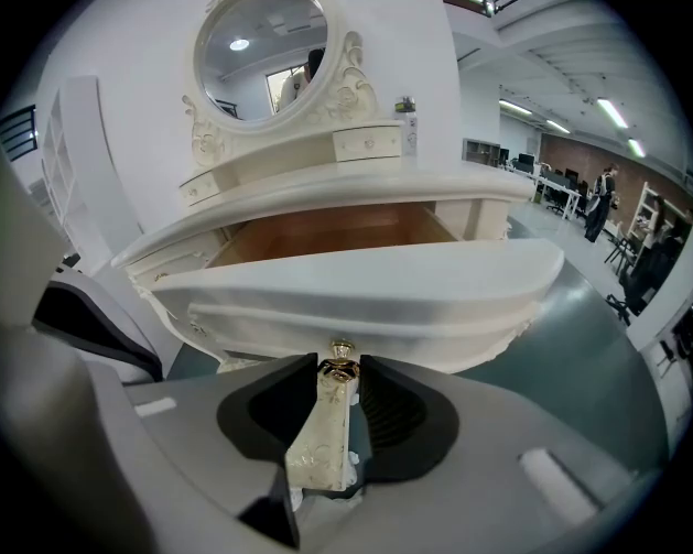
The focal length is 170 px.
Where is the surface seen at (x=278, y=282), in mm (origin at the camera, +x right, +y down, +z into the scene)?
(-46, 4, 106)

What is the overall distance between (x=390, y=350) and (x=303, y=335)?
66 millimetres

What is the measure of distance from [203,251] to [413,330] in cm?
33.7

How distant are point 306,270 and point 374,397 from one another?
0.09 metres

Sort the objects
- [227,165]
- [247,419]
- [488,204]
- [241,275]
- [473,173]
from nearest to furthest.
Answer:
[247,419] < [241,275] < [473,173] < [488,204] < [227,165]

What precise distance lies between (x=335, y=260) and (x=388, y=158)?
413 mm

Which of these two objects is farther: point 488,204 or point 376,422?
point 488,204

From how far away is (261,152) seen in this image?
0.38m

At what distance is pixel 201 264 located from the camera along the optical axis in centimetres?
25.5

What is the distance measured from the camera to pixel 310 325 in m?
0.11

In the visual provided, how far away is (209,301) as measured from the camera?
0.389 ft

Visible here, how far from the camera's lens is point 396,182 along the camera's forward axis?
0.15 meters

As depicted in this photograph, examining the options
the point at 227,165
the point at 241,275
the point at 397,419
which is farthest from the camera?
the point at 227,165

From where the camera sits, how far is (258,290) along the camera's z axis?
0.354 ft

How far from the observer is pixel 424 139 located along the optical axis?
0.40 metres

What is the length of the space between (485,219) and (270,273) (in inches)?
11.41

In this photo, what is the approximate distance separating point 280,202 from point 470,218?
271 millimetres

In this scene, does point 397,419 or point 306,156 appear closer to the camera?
point 397,419

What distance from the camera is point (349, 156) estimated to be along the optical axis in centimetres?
37.1

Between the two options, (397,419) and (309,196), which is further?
(309,196)

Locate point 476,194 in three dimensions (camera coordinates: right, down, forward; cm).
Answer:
(15.8, -9.9, 16.0)

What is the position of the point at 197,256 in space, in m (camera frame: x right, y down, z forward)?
(-0.272, -0.038, 0.243)

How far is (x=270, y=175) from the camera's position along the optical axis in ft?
1.50
